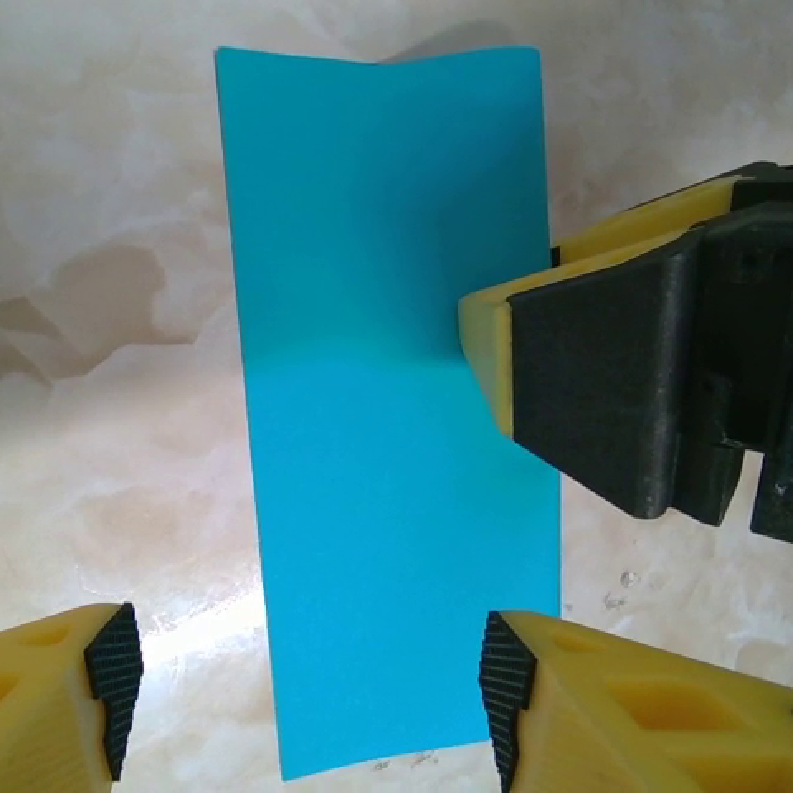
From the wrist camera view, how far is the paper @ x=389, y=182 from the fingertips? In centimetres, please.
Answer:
About 12.9 cm from the paper @ x=389, y=182.
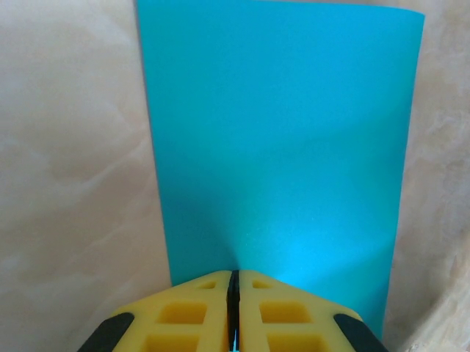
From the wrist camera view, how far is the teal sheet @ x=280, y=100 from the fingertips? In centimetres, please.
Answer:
About 6.0 cm from the teal sheet @ x=280, y=100.
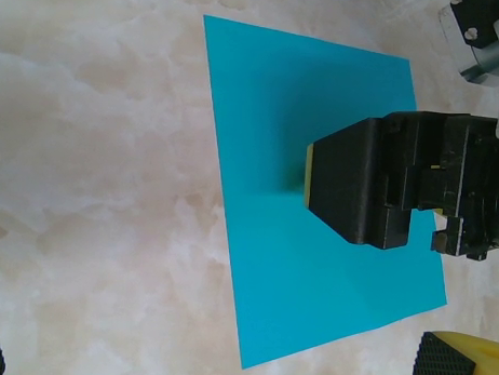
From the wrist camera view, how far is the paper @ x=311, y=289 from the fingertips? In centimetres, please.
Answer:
About 17.4 cm from the paper @ x=311, y=289.
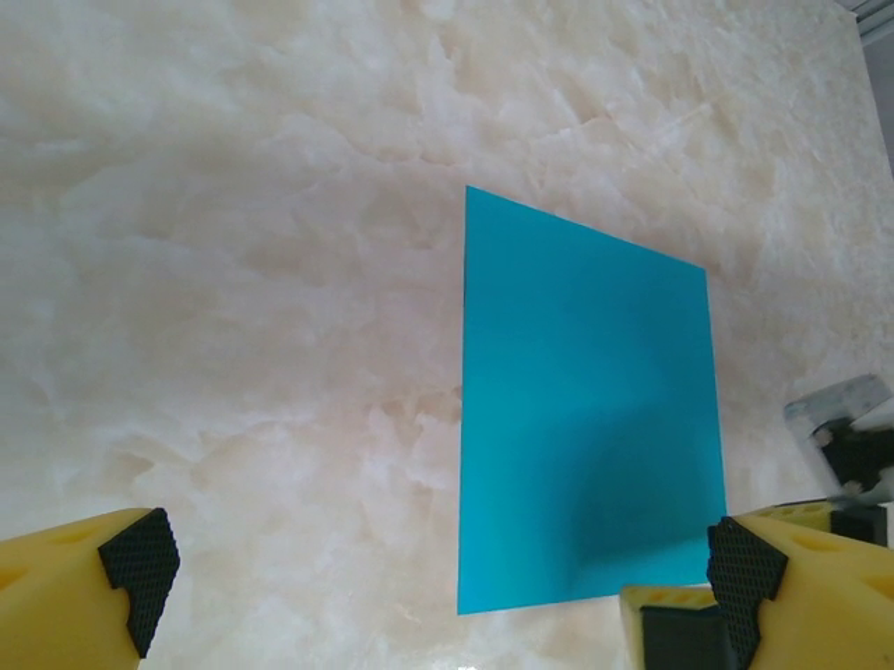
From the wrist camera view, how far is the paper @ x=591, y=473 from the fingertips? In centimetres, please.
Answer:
About 20.4 cm from the paper @ x=591, y=473.
